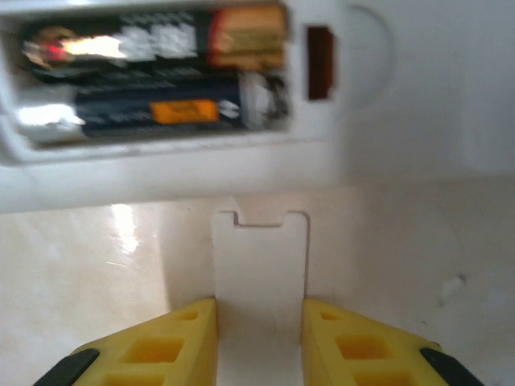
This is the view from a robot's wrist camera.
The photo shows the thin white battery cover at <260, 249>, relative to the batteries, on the right.
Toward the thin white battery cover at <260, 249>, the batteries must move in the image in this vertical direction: down.
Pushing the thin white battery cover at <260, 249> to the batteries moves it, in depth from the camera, closer
